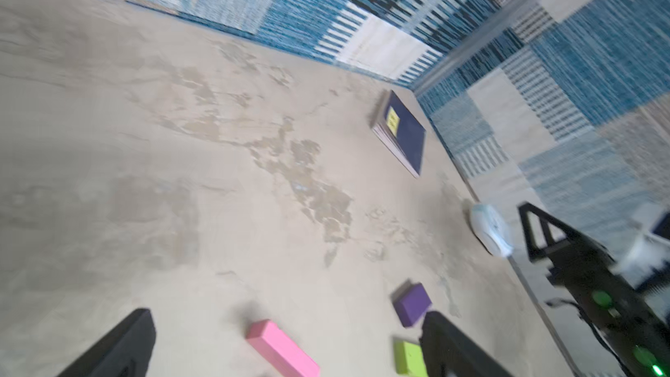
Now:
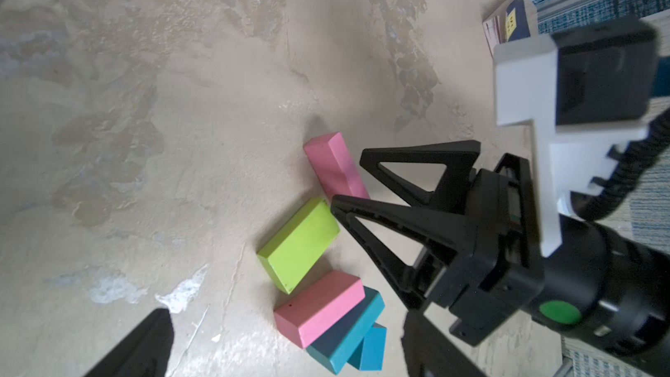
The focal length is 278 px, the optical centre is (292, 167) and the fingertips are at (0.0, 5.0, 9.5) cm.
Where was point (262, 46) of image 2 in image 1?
[186, 271]
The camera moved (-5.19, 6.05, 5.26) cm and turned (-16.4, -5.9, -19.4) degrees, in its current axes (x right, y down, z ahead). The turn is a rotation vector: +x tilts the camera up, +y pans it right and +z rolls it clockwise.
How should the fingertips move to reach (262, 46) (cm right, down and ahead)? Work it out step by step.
Match in image 1: (186, 271)
Lens distortion: small, but non-square pixels can throw off triangulation
Estimated depth ≈ 19.2 cm
Right of the camera ≈ -2.1 cm
Down from the camera ≈ -7.8 cm
Offset = (right, down, depth) − fingertips = (-2.1, -7.8, 19.2) − (0.0, 5.0, 9.5) = (-2.1, -12.8, 9.7) cm
Would closing now pinch that exact spot? no
